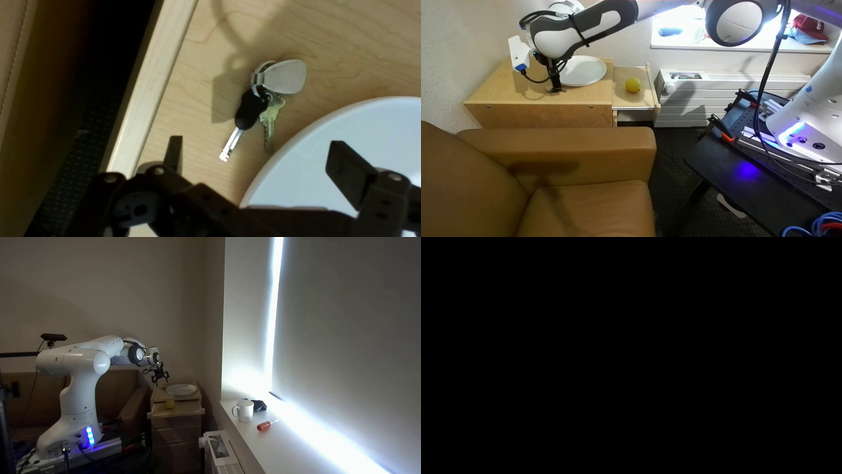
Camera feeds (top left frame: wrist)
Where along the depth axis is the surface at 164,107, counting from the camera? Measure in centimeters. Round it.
The camera is separated from the surface at 164,107 by 19 cm.
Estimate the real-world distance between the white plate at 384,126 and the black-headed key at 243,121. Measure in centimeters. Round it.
The straight-line distance between the white plate at 384,126 and the black-headed key at 243,121 is 12 cm.
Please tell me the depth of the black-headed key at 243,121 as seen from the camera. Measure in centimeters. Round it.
Measured from the camera, the black-headed key at 243,121 is 20 cm away.
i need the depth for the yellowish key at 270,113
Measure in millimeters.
Looking through the camera, the yellowish key at 270,113 is about 203 mm away.
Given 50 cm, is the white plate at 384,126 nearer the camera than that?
yes
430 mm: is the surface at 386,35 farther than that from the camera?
no
